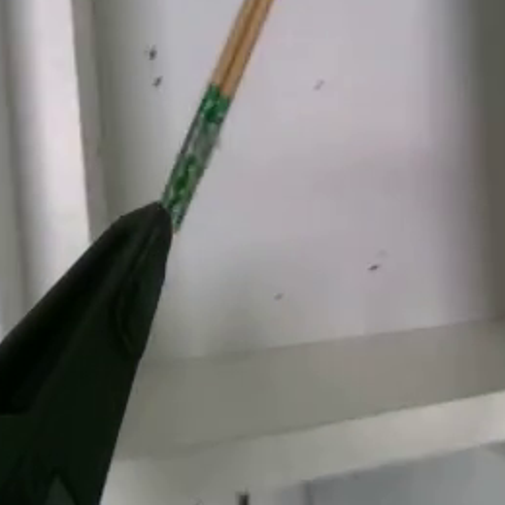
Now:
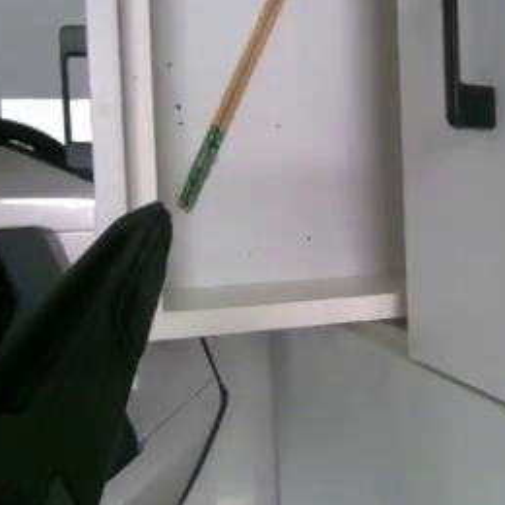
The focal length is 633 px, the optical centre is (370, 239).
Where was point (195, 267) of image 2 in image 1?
[185, 324]
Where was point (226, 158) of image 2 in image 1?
[232, 141]
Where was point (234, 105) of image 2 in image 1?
[246, 48]
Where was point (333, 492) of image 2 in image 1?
out of view
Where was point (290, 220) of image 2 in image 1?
[343, 238]
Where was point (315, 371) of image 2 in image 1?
[380, 469]
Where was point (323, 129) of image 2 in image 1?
[391, 89]
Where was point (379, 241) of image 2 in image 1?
[482, 267]
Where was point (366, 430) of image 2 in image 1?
out of view
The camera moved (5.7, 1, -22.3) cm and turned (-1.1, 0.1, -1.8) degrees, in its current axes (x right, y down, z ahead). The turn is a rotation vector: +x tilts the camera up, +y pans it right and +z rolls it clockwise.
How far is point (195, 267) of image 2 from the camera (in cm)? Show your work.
Same point in image 1: (185, 324)
Lens distortion: small
With the camera's turn undone = (185, 324) rotated by (1.1, -0.1, 1.8) degrees = (182, 306)
Shift in y = 306 - 267 = 39 px
Pixels from centre = 306 - 239 = 67 px
Depth = (focal length * move down - pixels from centre * move ahead) / shift = (633 * 1 - 67 * (-22.3)) / 39 = (633 - (-1494.1)) / 39 = 2127.1 / 39 = 54.5 cm
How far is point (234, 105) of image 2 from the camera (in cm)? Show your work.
Same point in image 1: (246, 48)
Lens distortion: small
With the camera's turn undone = (246, 48) rotated by (1.1, -0.1, 1.8) degrees = (250, 31)
Shift in y = 31 - 105 = -74 px
Pixels from centre = 31 - 239 = -208 px
Depth = (focal length * move down - pixels from centre * move ahead) / shift = (633 * 1 - (-208) * (-22.3)) / (-74) = (633 - 4638.4) / (-74) = -4005.4 / (-74) = 54.1 cm
